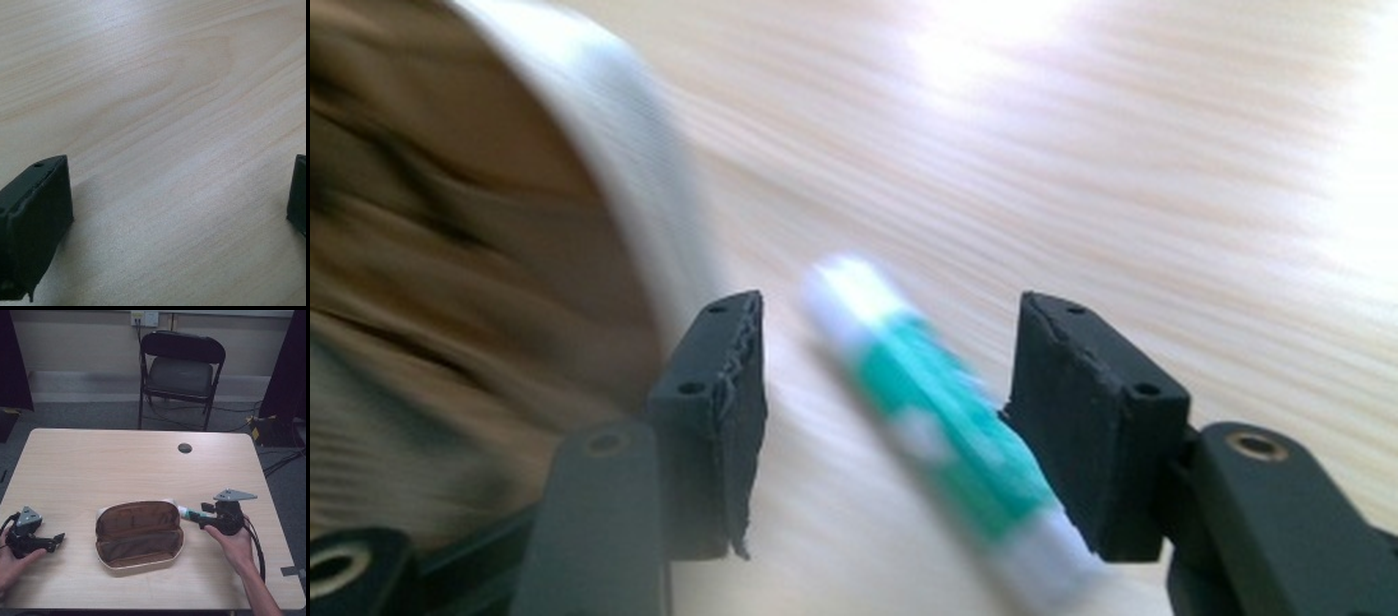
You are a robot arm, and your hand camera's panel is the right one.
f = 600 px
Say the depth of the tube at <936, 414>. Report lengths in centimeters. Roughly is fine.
Roughly 14 centimeters.
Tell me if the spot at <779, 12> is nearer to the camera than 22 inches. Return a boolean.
true
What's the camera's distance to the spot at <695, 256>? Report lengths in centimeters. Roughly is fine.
I'd say 12 centimeters.
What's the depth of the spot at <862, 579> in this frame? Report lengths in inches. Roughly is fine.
It's roughly 6 inches from the lens.
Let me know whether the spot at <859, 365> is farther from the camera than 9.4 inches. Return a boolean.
false
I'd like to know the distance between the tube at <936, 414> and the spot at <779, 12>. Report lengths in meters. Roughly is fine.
approx 0.25 meters
